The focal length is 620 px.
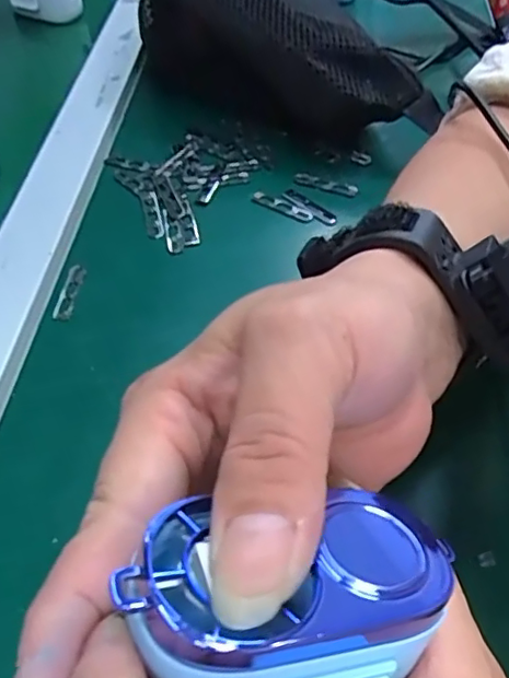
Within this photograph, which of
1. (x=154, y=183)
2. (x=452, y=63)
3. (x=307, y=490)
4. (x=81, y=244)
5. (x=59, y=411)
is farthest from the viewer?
(x=452, y=63)

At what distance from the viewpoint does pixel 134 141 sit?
0.463 metres

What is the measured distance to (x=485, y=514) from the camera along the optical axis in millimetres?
255

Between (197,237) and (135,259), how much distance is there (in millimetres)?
41

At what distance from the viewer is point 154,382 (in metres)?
0.158

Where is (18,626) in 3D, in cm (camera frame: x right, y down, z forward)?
(-9.4, 11.5, 23.3)

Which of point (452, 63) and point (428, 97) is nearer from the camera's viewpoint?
point (428, 97)

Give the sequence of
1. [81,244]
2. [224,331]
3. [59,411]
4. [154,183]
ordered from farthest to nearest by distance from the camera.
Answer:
[154,183] > [81,244] > [59,411] > [224,331]

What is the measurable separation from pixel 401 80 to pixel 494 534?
0.979ft

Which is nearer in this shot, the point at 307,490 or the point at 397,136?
the point at 307,490

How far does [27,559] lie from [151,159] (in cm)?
29.4

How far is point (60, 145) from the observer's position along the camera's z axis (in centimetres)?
46.1

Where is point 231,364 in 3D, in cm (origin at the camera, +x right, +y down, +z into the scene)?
(-0.5, 0.7, 15.0)

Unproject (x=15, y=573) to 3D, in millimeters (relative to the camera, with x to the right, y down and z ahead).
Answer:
(-98, 98, 245)

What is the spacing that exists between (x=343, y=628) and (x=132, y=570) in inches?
1.63

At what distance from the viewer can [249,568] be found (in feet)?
0.342

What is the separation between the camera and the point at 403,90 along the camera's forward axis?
0.422 m

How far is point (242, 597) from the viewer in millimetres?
101

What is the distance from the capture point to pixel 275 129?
0.469m

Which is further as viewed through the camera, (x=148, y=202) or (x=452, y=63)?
(x=452, y=63)

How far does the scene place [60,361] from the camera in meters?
0.331

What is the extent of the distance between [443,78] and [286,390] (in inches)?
19.77

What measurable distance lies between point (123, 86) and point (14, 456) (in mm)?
342
